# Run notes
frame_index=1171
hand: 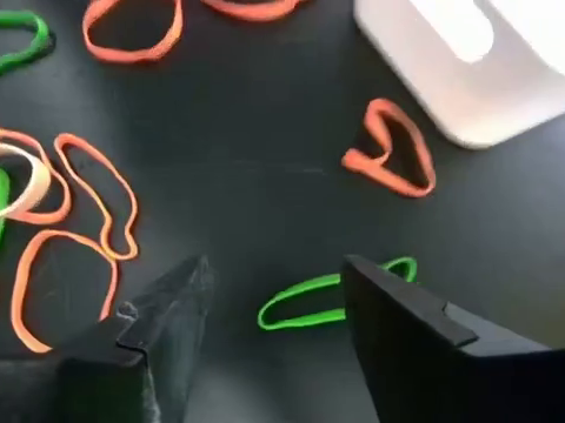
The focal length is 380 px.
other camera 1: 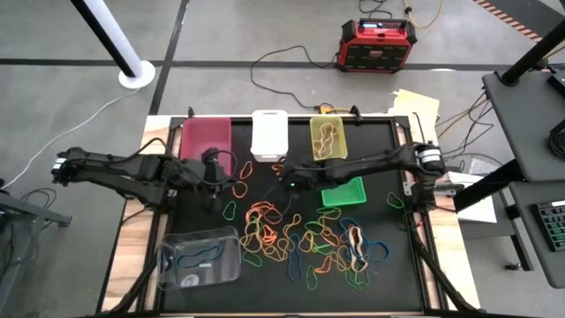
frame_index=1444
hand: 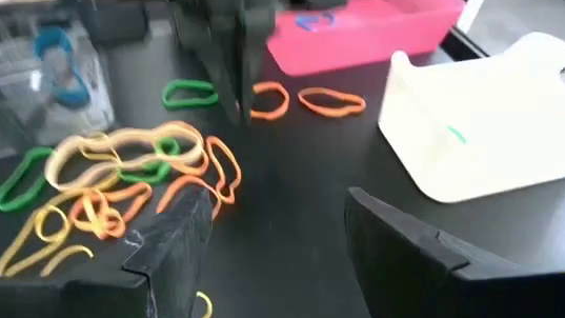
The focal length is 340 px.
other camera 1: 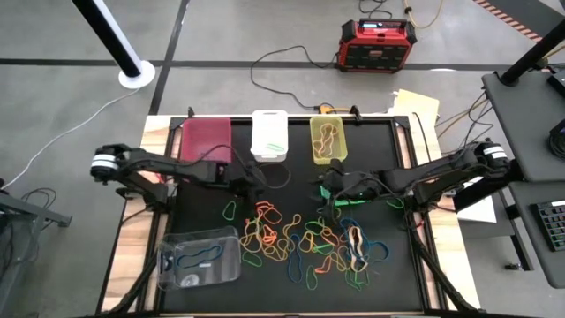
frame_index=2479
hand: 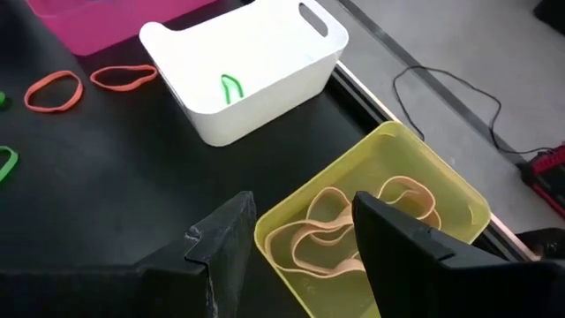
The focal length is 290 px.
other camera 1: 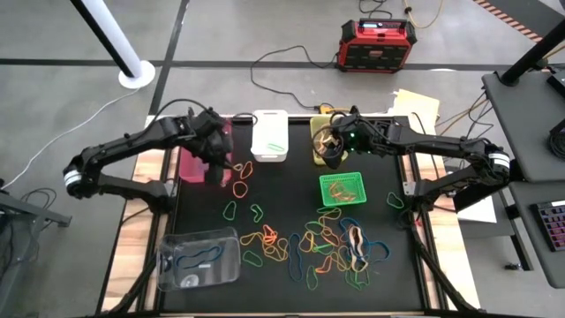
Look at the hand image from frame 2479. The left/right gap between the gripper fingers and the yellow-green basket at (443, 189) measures 5.8 inches right.
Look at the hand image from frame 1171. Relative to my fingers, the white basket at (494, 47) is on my right.
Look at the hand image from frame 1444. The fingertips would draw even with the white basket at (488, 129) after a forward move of 10.3 inches.
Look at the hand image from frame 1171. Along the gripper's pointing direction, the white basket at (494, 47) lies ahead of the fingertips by 2.7 inches.
